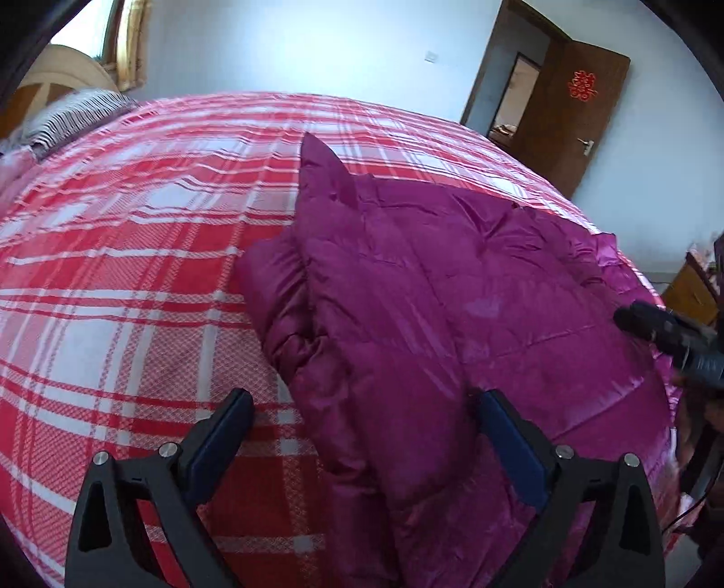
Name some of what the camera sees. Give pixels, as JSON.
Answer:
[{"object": "open brown door", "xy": [575, 108]}, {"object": "striped pillow", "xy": [76, 113]}]

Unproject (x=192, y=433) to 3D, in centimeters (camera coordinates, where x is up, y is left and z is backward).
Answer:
(-4.0, 5.7, -7.2)

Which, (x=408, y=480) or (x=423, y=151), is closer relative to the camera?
(x=408, y=480)

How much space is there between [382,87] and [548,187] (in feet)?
5.240

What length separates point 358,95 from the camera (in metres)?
1.555

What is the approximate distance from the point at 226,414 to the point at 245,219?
0.158 meters

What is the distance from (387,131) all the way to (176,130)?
42.9 cm

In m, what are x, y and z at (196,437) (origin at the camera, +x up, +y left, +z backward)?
(-0.041, 0.055, -0.070)

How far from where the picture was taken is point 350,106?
74.1cm

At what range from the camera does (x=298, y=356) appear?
0.356 ft

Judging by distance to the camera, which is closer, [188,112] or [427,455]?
[427,455]

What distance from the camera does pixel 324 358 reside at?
10.6 centimetres

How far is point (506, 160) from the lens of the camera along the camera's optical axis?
68.8 centimetres

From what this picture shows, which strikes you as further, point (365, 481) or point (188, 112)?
point (188, 112)

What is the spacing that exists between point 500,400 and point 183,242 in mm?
211

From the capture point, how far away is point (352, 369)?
10.1 cm

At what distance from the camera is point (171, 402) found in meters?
0.097

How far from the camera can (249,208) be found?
0.202m
